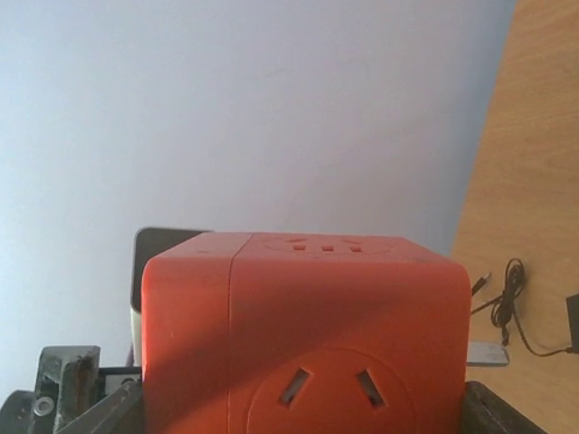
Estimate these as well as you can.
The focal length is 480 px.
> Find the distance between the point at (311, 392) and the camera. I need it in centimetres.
Its depth is about 8.4 centimetres.
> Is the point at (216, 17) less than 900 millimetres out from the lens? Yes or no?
yes
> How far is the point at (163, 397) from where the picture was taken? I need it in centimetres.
8.0 centimetres from the camera.
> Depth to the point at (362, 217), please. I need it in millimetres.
Its depth is about 672 millimetres.
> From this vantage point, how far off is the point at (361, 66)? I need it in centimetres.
Roughly 65.8 centimetres.
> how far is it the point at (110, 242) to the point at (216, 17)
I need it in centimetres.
Best guess: 31.8 centimetres.
